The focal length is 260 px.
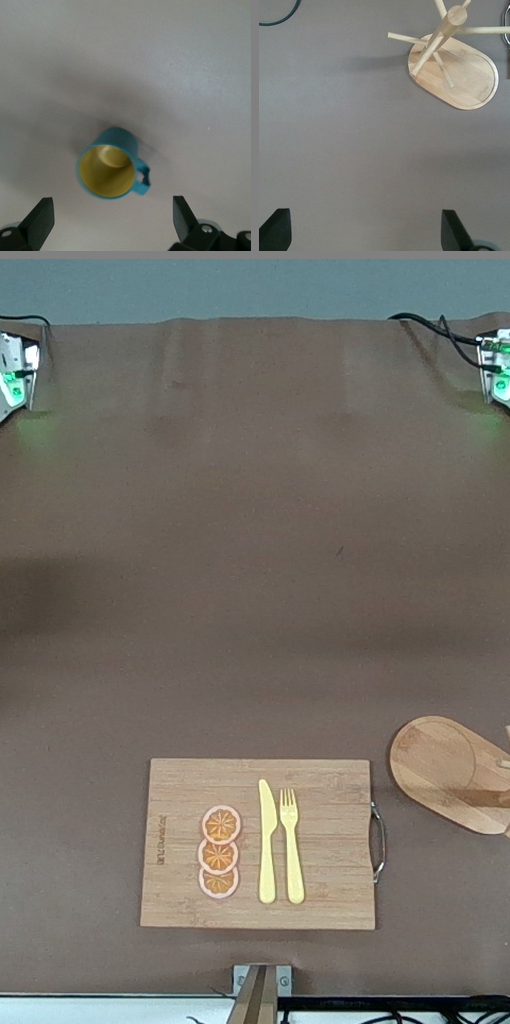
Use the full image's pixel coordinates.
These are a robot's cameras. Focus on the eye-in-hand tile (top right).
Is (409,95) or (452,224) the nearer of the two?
(452,224)

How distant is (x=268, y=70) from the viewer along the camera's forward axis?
0.608 metres

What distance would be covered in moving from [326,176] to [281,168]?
113 millimetres

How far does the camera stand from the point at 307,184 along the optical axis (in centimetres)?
63.2

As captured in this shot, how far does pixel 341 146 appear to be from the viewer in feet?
2.041

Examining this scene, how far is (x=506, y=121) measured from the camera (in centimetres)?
61.1

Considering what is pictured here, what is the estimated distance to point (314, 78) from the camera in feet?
1.996

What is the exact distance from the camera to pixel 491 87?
59.7cm

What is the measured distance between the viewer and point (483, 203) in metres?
0.629

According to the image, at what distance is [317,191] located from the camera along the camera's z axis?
63.3 centimetres

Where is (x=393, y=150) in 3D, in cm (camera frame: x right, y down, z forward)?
(2.1, 6.2, 62.1)

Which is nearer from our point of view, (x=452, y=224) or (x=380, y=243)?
(x=452, y=224)

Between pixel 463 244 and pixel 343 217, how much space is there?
1.869 ft

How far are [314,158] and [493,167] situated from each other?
0.437 metres

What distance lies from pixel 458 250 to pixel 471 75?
53.7cm

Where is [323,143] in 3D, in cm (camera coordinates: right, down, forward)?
(-14.9, 4.4, 62.2)

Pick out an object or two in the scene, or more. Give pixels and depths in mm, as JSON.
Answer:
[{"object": "rack", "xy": [459, 71], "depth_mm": 595}]
